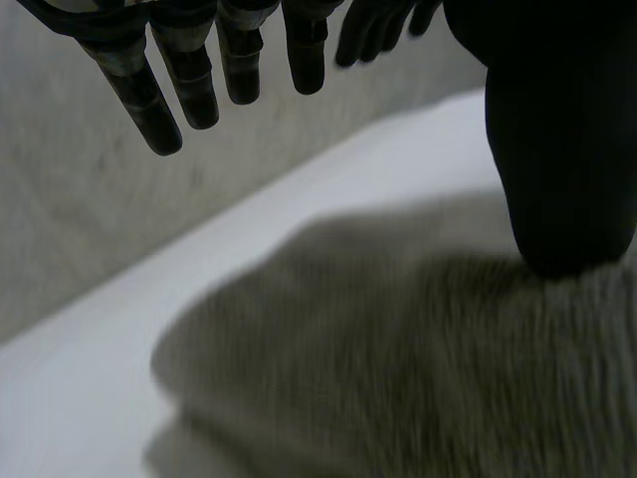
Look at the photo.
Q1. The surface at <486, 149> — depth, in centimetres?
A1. Around 39.8 centimeters.

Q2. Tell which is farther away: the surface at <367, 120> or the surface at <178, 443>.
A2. That's the surface at <367, 120>.

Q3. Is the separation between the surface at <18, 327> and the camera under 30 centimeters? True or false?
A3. False

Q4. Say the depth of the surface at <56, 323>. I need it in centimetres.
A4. I'd say 48.9 centimeters.

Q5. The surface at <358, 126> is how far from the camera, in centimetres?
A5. Maybe 84.6 centimeters.

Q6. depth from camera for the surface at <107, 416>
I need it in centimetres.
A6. Approximately 24.5 centimeters.

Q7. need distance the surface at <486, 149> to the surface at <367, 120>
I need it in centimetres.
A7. About 49.9 centimeters apart.

